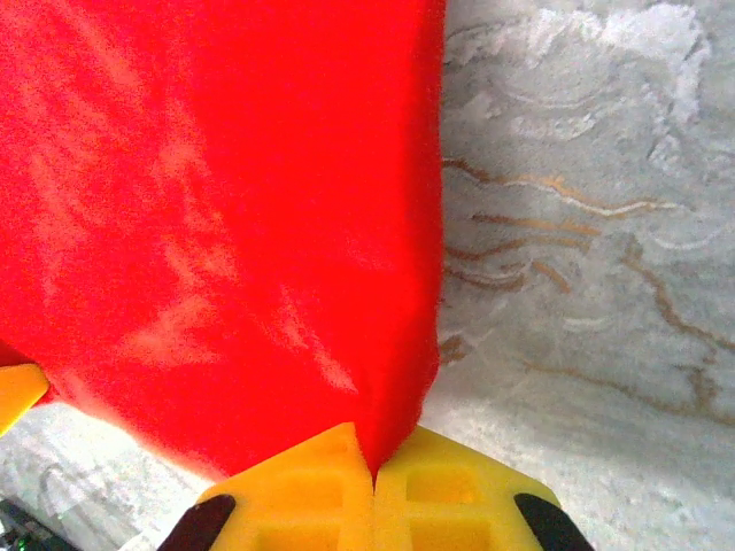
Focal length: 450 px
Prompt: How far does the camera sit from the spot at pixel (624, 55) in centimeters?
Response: I'd estimate 6.8 cm.

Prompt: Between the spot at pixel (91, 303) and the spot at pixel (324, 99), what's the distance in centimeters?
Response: Roughly 13.8 cm.

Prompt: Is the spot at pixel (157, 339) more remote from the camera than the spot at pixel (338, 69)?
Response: Yes.

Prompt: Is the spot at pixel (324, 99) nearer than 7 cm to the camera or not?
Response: No.

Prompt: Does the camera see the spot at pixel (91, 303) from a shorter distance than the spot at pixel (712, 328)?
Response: No.

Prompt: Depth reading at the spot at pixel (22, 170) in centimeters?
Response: Close to 16.8 cm.

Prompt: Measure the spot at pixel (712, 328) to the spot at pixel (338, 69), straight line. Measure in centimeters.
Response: They're about 8.1 cm apart.

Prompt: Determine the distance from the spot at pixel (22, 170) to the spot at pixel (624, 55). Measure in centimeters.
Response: Around 19.8 cm, point to point.

